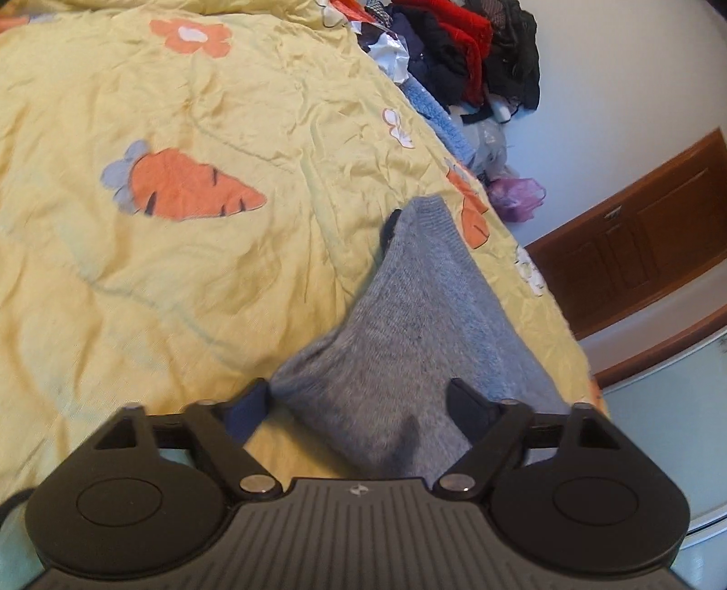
Give a pixel on the grey knitted garment, and its distance along the optical axis in inches.
=> x=422, y=317, 9.1 inches
Find the real distance, not the image one, between the surface at x=178, y=219 and the brown wooden door at x=636, y=236. Report lengths in inches.
=> 99.1 inches.
Which is at a greater distance from the camera, the surface at x=345, y=428 or the surface at x=318, y=331?
=> The surface at x=318, y=331.
The surface at x=525, y=305 is how far from the camera, in inches?
=> 18.0 inches.
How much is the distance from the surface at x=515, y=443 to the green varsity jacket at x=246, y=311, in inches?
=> No green varsity jacket in this image.
